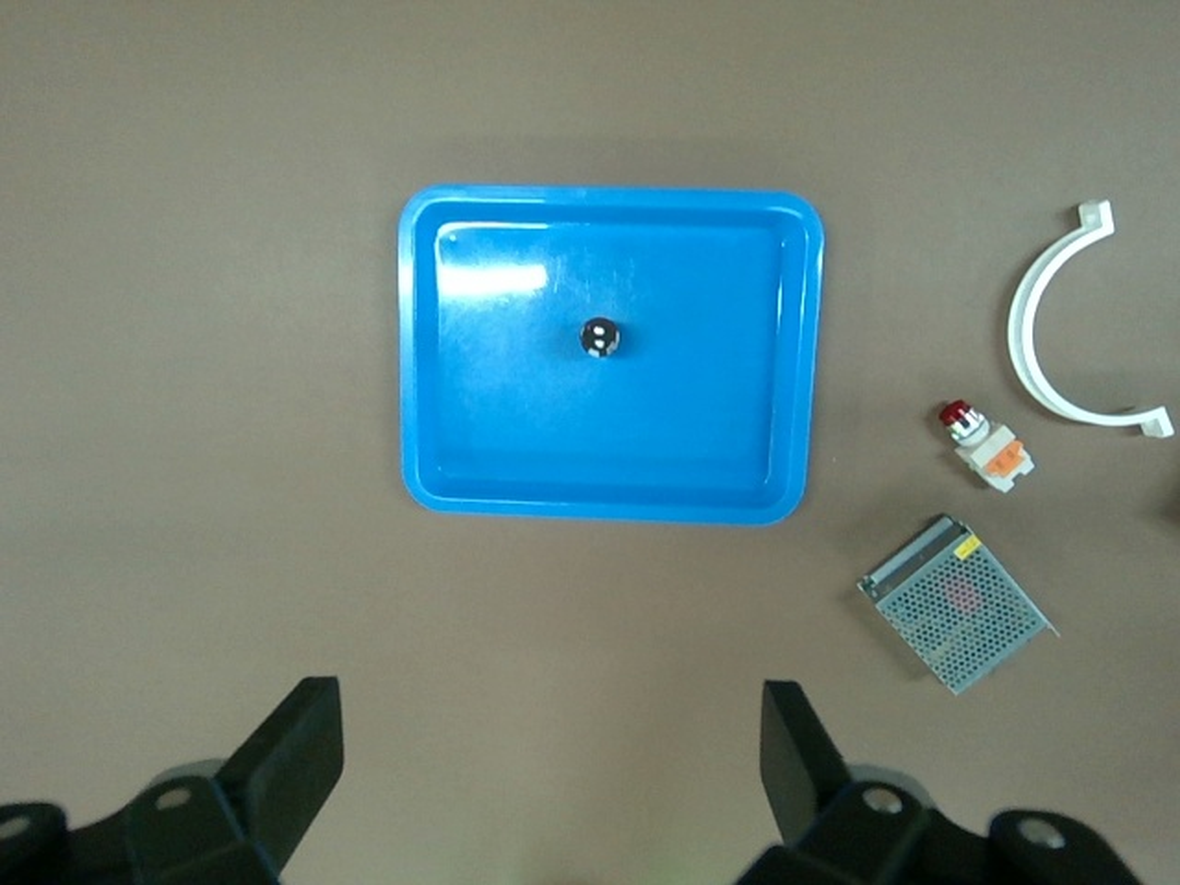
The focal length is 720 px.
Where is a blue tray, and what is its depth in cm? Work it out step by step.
Location: (686, 424)
Edge pixels: (400, 348), (813, 359)
Size in the image = √((813 − 400)² + (359 − 348)²) = 413 px
Real size ≈ 33.4 cm
Distance = focal length × real size ÷ size in the image = 720 × 33.4 ÷ 413 = 58.2 cm
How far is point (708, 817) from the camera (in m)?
0.674
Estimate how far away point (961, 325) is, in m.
0.587
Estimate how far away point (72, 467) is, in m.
0.636
